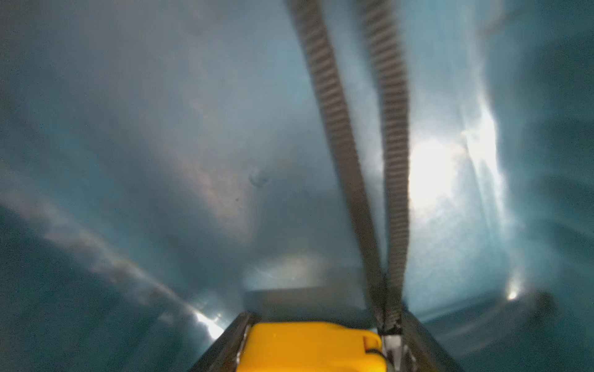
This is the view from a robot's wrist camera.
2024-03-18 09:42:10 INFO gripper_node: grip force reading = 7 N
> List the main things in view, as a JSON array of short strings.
["ribbed grey-brown straps", "bright object at the bottom edge", "shiny container interior"]
> Estimate depth: pixel (364, 123). Answer in mm. Return JSON.
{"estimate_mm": 56}
> depth of the tape measure located at (311, 347)
Answer in mm. Return JSON.
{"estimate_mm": 77}
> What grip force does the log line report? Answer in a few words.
7 N
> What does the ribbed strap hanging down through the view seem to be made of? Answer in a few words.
Woven fabric webbing
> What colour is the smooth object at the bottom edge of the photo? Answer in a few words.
Yellow-orange
